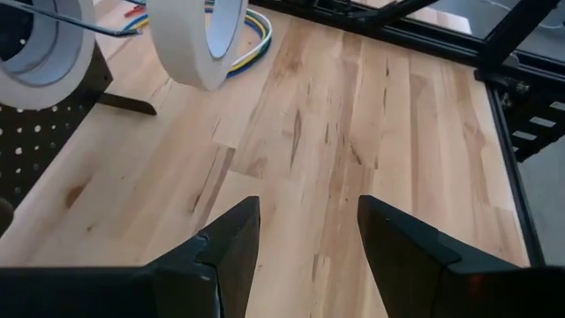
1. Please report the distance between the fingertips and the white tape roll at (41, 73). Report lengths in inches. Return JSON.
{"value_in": 9.1}
